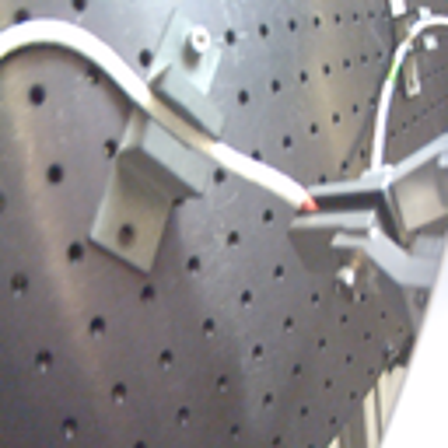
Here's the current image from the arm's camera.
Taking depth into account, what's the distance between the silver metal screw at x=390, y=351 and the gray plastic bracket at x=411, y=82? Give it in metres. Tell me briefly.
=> About 0.183 meters, straight-line.
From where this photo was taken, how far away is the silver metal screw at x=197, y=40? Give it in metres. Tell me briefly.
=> Approximately 0.163 meters.
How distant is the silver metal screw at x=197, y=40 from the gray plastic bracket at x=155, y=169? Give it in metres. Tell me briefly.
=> Roughly 0.057 meters.
